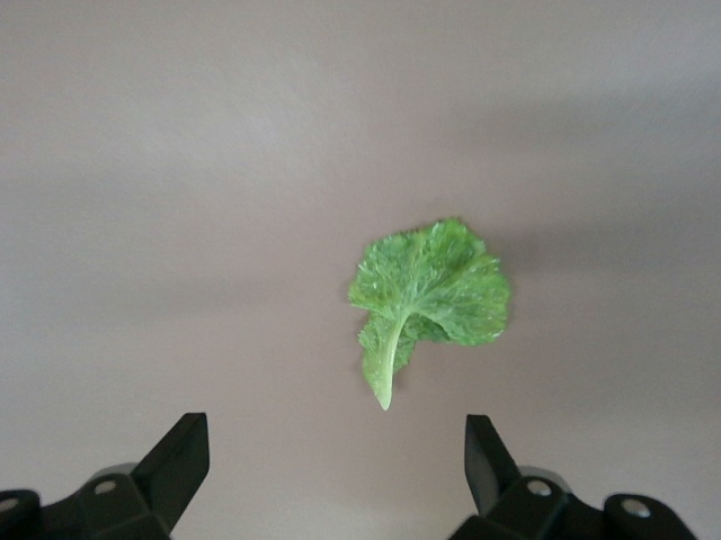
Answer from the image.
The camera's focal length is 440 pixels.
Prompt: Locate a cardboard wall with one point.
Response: can't see any cardboard wall

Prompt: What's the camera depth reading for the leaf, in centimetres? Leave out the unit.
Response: 36.5

